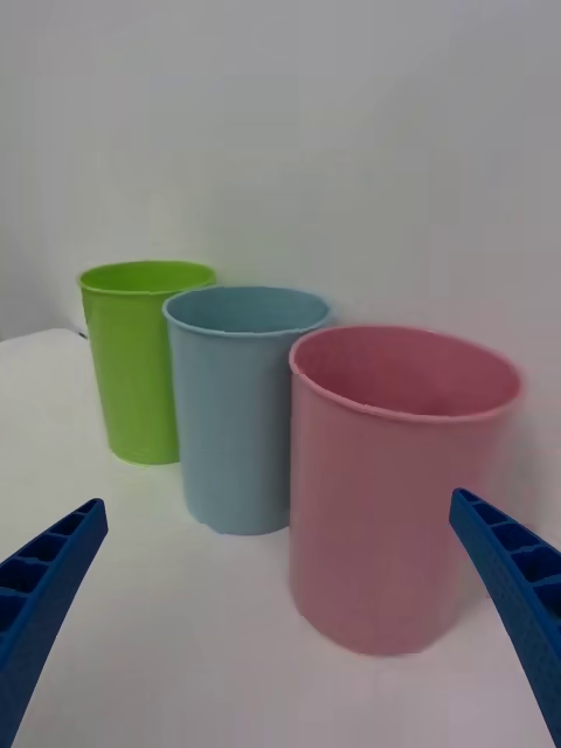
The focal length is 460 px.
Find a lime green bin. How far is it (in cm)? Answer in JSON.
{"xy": [127, 329], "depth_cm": 49.2}
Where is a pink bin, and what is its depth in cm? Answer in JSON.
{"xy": [379, 442], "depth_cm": 27.3}
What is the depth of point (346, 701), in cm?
32.8
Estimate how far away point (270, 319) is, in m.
0.520
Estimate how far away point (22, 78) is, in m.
0.820
